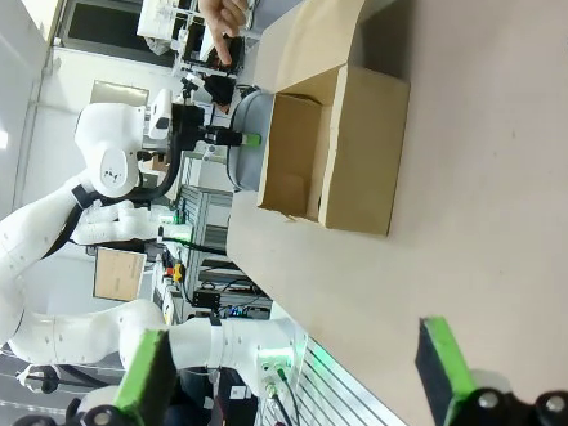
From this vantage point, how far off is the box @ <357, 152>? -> 0.50 m.
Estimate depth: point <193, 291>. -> 2.39 m.
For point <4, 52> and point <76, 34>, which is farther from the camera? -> Point <76, 34>.
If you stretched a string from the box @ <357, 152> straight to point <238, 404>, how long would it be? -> 1.87 m.
